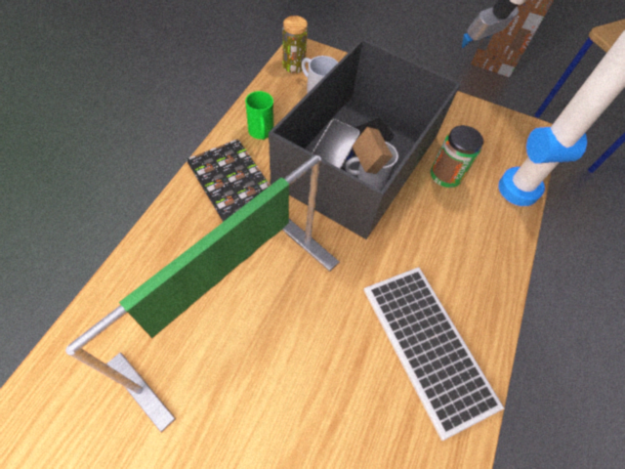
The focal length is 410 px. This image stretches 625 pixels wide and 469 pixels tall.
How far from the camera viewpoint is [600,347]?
1.50m

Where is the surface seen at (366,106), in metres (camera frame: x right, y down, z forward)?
(0.147, -0.347, 1.121)

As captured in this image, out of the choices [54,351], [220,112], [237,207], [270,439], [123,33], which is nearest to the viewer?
[270,439]

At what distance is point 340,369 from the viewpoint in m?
0.77

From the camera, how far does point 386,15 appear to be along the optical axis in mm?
2447

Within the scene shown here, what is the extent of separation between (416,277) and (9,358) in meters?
1.34

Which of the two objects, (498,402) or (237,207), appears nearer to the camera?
(498,402)

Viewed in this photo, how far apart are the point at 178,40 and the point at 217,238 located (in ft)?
6.66

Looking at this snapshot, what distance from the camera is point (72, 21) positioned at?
2.23m

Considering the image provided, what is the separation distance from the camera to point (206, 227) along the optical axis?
2.961ft

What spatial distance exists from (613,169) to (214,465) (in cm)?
213.1

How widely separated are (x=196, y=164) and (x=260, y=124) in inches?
7.03

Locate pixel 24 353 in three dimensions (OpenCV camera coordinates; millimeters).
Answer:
(-943, 389, 1360)

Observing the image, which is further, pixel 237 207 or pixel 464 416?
pixel 237 207

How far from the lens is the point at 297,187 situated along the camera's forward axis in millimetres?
913

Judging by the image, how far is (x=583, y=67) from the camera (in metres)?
2.32

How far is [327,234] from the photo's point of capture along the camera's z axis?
913mm

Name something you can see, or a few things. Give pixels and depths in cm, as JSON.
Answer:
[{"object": "box", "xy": [371, 150], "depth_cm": 86.5}, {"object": "jar", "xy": [294, 43], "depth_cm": 108.5}, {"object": "phone", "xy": [336, 143], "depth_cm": 92.7}, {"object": "book", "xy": [228, 177], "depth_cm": 96.2}]
